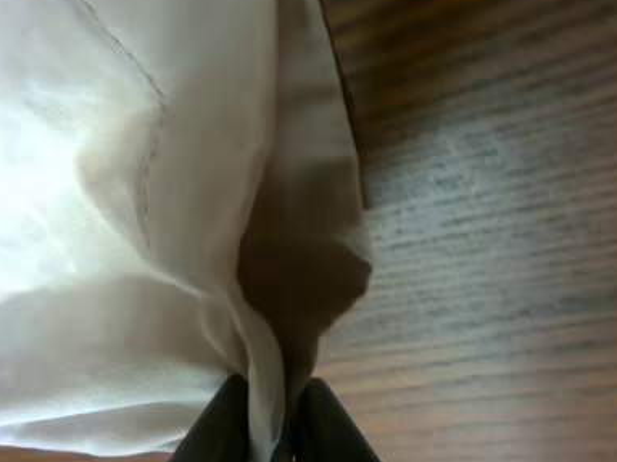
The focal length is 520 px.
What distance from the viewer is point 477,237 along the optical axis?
0.104 metres

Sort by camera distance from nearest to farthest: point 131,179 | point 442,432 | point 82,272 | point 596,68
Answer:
point 596,68, point 131,179, point 82,272, point 442,432

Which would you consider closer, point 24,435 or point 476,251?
point 476,251

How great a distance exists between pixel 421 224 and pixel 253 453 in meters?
0.052

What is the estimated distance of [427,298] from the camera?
0.386 ft

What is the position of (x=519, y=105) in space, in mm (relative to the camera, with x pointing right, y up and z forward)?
(34, 20, 85)

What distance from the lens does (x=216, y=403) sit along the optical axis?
0.080 meters

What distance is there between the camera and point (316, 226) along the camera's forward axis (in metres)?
0.105

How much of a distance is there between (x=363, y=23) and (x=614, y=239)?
6.2cm

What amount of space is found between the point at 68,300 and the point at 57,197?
0.112 feet

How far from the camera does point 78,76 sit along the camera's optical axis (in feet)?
0.294

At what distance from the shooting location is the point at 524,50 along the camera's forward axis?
0.260 feet

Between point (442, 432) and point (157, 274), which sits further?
point (442, 432)

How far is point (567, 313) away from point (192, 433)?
0.084 m

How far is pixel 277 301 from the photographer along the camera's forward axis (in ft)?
0.382

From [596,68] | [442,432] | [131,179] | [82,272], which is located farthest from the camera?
[442,432]

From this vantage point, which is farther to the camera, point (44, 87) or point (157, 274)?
point (157, 274)

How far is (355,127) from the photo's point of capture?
0.092 m

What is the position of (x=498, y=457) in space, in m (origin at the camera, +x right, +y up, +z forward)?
(0.055, -0.066, 0.158)

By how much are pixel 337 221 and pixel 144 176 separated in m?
0.039

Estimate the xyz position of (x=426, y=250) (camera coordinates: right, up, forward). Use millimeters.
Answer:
(24, -4, 108)

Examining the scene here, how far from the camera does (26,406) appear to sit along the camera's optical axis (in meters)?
0.144

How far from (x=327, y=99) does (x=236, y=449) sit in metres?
0.056
